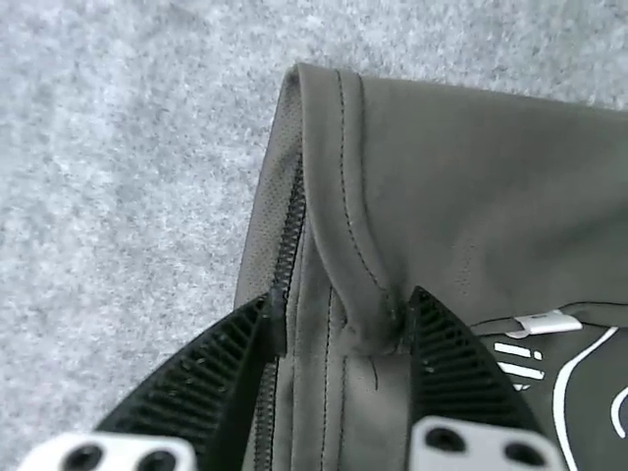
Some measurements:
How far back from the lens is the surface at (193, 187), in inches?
Relative to the camera, the surface at (193, 187) sits at a depth of 6 inches.
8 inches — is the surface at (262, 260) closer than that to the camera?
Yes.
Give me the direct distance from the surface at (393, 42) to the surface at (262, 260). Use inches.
The distance separating the surface at (393, 42) and the surface at (262, 260) is roughly 3 inches.
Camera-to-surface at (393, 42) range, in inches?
The photo places the surface at (393, 42) at a depth of 6 inches.
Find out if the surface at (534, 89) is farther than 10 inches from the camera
No.
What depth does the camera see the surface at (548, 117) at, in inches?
In camera coordinates, the surface at (548, 117) has a depth of 5 inches.
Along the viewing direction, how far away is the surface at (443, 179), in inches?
The surface at (443, 179) has a depth from the camera of 5 inches.
